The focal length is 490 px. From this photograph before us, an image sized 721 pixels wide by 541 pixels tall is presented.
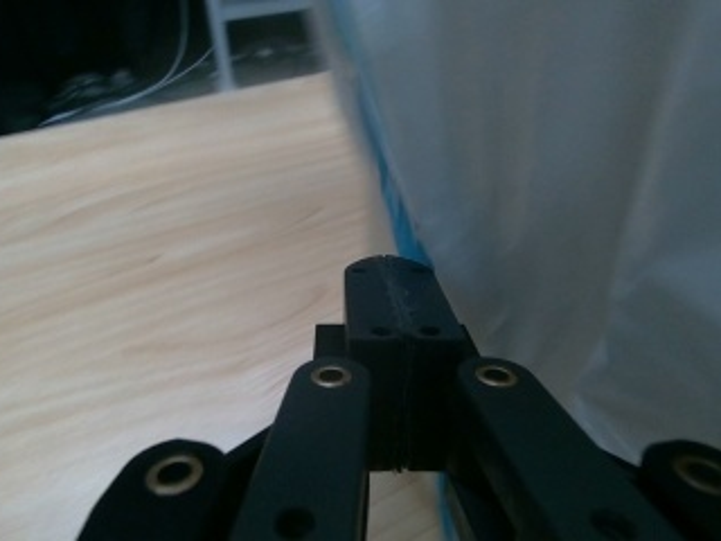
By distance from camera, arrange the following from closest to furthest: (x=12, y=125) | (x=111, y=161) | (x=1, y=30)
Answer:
1. (x=111, y=161)
2. (x=12, y=125)
3. (x=1, y=30)

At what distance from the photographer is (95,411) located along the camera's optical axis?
7.70 inches

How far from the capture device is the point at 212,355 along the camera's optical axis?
219 millimetres

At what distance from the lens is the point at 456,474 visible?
0.079m

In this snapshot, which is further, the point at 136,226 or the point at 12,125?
the point at 12,125

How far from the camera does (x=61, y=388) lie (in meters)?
0.202

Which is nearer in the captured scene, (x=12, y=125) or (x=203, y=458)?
(x=203, y=458)

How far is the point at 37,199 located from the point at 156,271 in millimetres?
110

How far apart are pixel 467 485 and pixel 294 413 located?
31mm

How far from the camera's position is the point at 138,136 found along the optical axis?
0.347 m

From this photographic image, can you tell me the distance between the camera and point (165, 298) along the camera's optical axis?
0.241 meters

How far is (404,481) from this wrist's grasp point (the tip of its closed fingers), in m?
0.101

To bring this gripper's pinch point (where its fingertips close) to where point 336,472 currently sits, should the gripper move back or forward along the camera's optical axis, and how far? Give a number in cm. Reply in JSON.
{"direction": "back", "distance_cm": 5.8}

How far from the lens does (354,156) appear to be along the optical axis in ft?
1.110

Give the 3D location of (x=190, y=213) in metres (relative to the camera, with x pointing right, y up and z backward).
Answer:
(-0.103, 0.035, -0.290)

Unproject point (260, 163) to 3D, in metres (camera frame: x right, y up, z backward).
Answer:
(-0.068, 0.073, -0.329)

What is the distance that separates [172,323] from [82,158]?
17.1 cm

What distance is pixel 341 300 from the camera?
0.804 ft

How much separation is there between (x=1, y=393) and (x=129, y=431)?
0.063m

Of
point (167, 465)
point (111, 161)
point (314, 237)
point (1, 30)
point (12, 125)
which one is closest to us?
point (167, 465)

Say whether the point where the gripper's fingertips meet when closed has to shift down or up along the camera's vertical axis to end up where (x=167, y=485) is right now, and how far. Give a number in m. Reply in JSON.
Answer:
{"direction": "down", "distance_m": 0.018}

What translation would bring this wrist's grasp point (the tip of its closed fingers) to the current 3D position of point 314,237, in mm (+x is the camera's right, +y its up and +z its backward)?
(-30, 26, -164)

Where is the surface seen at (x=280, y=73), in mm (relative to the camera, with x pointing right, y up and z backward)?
(-303, 743, -1826)

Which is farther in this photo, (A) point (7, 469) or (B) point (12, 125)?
(B) point (12, 125)

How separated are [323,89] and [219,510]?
39.5cm

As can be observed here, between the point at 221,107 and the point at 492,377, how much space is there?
0.362 m

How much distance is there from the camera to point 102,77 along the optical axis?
176.3 centimetres
